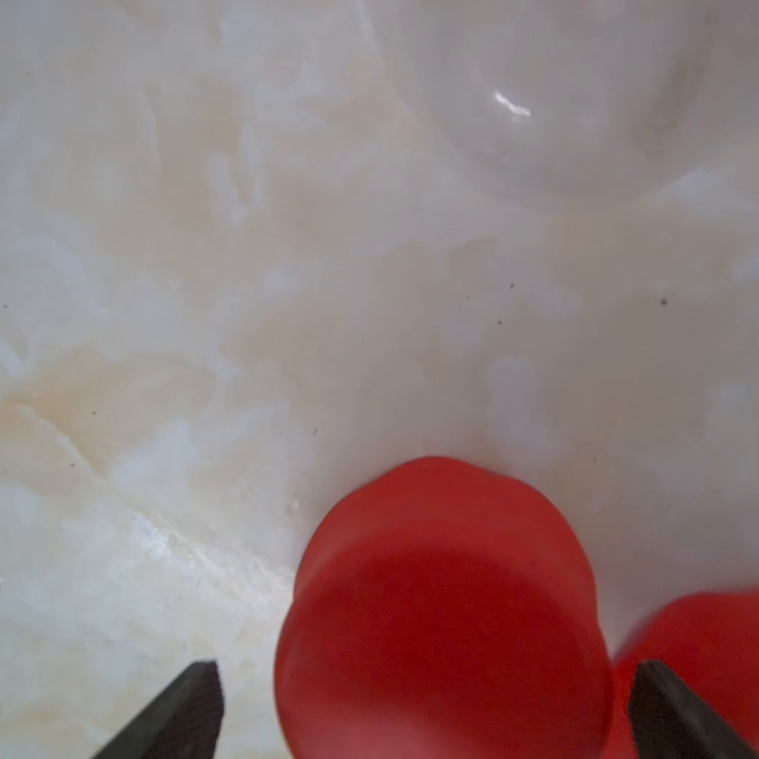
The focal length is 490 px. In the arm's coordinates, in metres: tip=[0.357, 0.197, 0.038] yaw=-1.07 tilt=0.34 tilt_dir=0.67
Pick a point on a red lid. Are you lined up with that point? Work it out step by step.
Red lid: pixel (438, 608)
Spot straight below the gripper: (427, 699)
Error right in the picture ≈ 0.003 m
Error up in the picture ≈ 0.021 m
Picture right, in the arm's axes = (cos(yaw), sin(yaw)) = (cos(-1.07), sin(-1.07)) = (0.480, -0.877)
Picture up, in the arm's axes = (-sin(yaw), cos(yaw)) = (0.877, 0.480)
Move = error right · picture right + error up · picture up = 0.003 · (0.480, -0.877) + 0.021 · (0.877, 0.480) = (0.020, 0.007) m
Goal = tip + move = (0.357, 0.197) + (0.020, 0.007) = (0.377, 0.204) m
Length of the move = √(0.020² + 0.007²) = 0.021 m
Lined up (within 0.02 m)? 0.021 ≥ 0.02, so no
